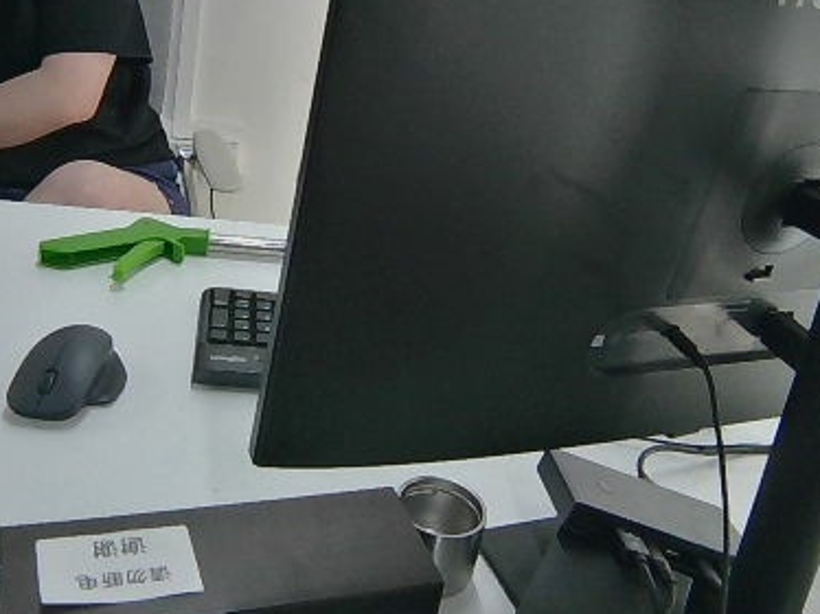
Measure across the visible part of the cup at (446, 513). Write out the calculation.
Actual size ≈ 6.3 cm
Endpoints: (430, 476), (473, 572)
Size in pixels = sqrt((473 - 430)^2 + (572 - 476)^2) = 105 px
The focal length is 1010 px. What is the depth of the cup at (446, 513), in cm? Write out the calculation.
Distance from the camera = focal length * actual size / size in pixels = 1010 * 6.3 / 105 = 60.6 cm
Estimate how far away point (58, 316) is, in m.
0.862
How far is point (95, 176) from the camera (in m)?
1.213
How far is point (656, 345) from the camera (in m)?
0.550
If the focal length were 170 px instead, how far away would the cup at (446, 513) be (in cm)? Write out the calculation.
Distance from the camera = focal length * actual size / size in pixels = 170 * 6.3 / 105 = 10.2 cm
